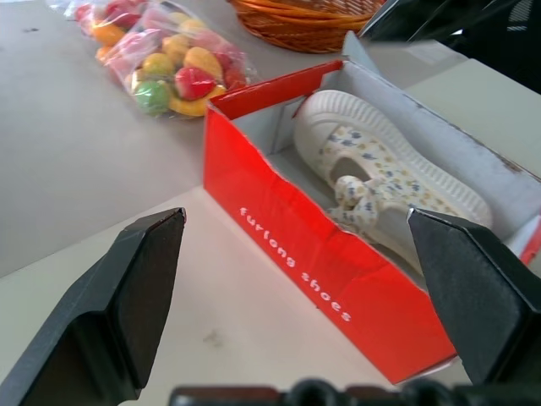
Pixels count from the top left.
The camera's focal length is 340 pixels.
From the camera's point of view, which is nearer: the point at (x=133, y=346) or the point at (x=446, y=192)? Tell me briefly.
The point at (x=133, y=346).
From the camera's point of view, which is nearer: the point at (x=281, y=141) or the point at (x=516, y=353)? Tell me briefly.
The point at (x=516, y=353).
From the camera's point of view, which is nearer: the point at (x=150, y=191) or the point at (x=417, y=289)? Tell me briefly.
The point at (x=417, y=289).
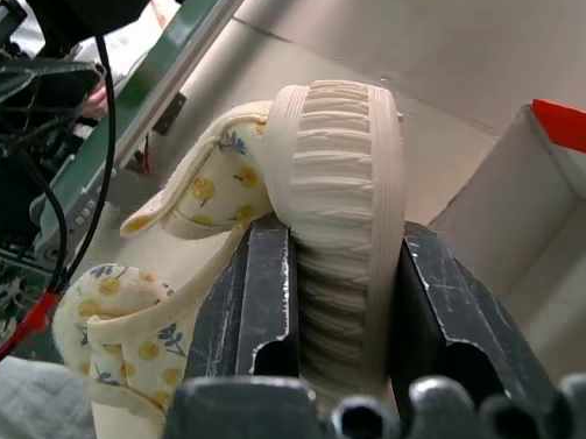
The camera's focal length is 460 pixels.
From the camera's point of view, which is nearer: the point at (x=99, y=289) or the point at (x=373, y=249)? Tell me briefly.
The point at (x=373, y=249).
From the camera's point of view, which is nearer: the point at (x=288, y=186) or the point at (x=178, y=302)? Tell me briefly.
The point at (x=288, y=186).
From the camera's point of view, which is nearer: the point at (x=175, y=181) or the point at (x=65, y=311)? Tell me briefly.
The point at (x=175, y=181).
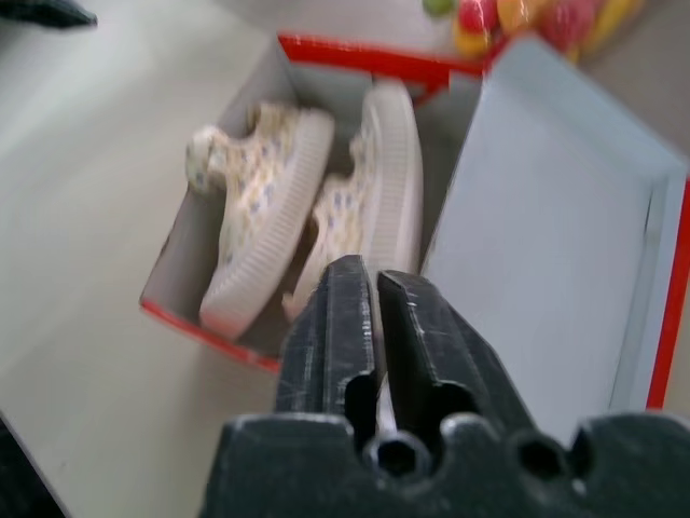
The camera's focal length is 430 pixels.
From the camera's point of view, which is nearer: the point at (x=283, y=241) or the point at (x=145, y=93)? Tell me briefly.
The point at (x=283, y=241).
